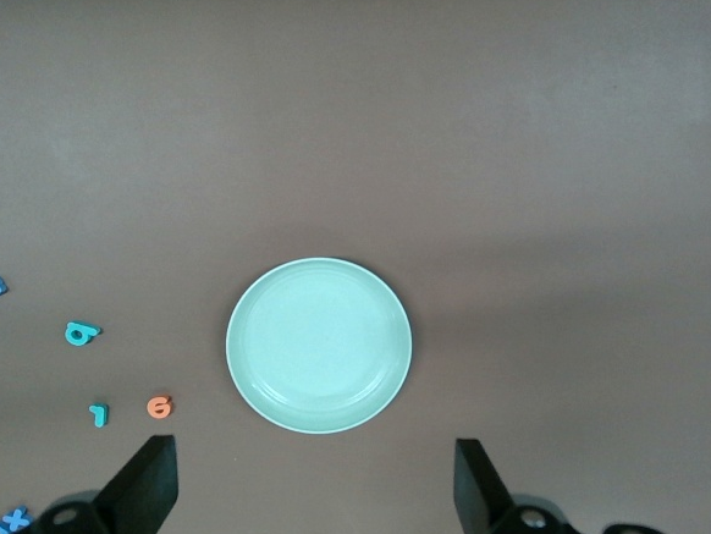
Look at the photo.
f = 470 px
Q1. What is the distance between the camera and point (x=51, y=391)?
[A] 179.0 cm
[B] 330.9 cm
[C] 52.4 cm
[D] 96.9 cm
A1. [C]

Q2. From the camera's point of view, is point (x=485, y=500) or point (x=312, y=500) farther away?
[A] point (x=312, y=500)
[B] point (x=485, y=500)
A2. [A]

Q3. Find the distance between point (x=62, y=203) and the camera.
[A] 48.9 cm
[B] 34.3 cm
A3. [A]

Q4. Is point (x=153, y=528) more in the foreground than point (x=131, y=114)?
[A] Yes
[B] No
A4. [A]

